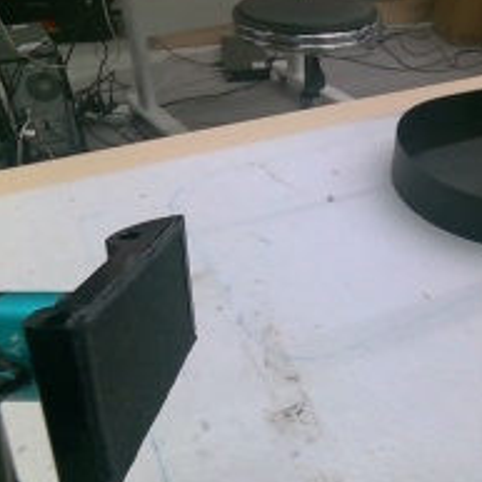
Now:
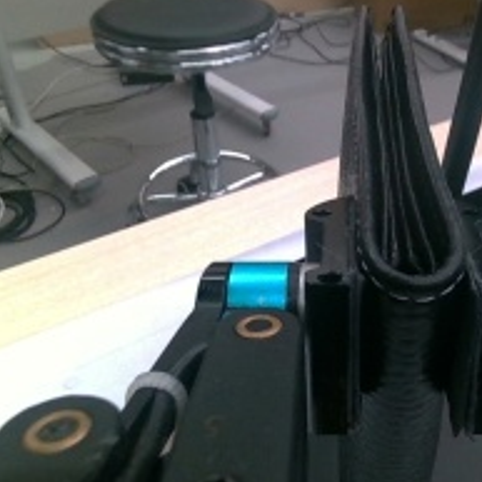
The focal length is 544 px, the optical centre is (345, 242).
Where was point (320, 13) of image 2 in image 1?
[401, 27]
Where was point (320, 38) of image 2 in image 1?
[401, 48]
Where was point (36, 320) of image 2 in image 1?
[289, 129]
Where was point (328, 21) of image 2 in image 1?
[408, 33]
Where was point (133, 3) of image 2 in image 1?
[264, 0]
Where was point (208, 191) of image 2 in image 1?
hidden
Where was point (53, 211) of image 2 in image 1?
hidden
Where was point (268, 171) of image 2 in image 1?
hidden
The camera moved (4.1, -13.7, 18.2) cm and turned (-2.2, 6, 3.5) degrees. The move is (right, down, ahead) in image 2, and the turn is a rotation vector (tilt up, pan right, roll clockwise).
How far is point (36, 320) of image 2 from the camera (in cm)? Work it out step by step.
Same point in image 1: (289, 129)
Lens distortion: small
With the camera's turn undone = (289, 129) rotated by (2.2, -6, -3.5) degrees = (222, 110)
Disparity in y = 110 - 320 = -210 px
Pixels from centre = 110 - 242 = -132 px
Depth = (focal length * move down - pixels from centre * move ahead) / disparity = (544 * (-13.7) - (-132) * 18.2) / (-210) = (-7452.8 - (-2402.4)) / (-210) = -5050.4 / (-210) = 24.0 cm
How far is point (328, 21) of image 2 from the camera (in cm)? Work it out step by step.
Same point in image 1: (408, 33)
Lens distortion: small
With the camera's turn undone = (408, 33) rotated by (2.2, -6, -3.5) degrees = (338, 8)
Disparity in y = 8 - 21 = -13 px
Pixels from centre = 8 - 242 = -234 px
Depth = (focal length * move down - pixels from centre * move ahead) / disparity = (544 * (-13.7) - (-234) * 18.2) / (-13) = (-7452.8 - (-4258.8)) / (-13) = -3194 / (-13) = 245.7 cm
